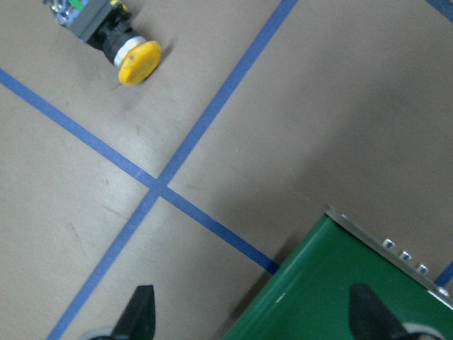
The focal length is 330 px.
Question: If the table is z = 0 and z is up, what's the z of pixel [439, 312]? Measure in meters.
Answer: Roughly 0.07 meters.

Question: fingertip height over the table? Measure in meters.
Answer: Roughly 0.11 meters.

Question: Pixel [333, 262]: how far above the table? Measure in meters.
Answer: Roughly 0.07 meters.

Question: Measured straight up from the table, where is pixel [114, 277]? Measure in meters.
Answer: Roughly 0.00 meters.

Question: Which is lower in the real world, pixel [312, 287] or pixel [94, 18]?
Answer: Pixel [94, 18].

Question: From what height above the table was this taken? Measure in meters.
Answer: Roughly 0.26 meters.

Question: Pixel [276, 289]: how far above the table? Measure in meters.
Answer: Roughly 0.07 meters.

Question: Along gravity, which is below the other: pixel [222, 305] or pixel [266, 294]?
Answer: Pixel [222, 305].

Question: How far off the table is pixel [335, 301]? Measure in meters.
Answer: Roughly 0.07 meters.

